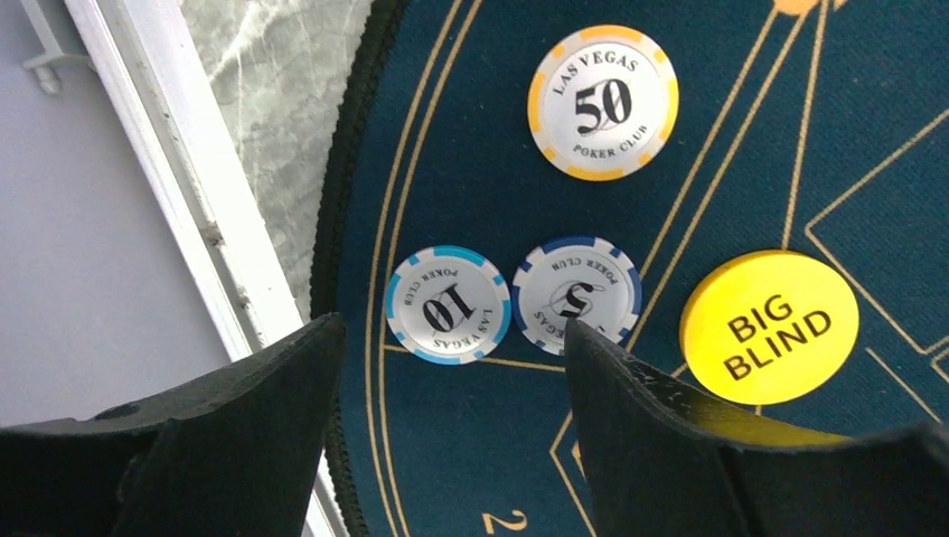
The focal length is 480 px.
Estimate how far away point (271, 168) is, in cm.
15.2
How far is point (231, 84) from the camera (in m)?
0.14
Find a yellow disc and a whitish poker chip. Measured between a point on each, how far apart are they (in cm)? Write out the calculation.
Yellow disc: pixel (769, 316), depth ≈ 14.4 cm
Whitish poker chip: pixel (604, 86), depth ≈ 13.1 cm
Gap in the image plane ≈ 8.3 cm
Depth gap = 14.4 − 13.1 = 1.3 cm
Straight-line distance = √(gap in the image plane² + depth gap²) = √(8.3² + 1.3²) = 8.4 cm
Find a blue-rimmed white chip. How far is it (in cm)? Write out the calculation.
Position in the image: (578, 282)
Edge pixels: (514, 306), (639, 279)
Size in pixels = √((639 − 514)² + (306 − 279)²) = 128 px
Actual size ≈ 3.9 cm
Depth = focal length × actual size / size in pixels = 480 × 3.9 / 128 = 14.6 cm
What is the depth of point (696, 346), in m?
0.15
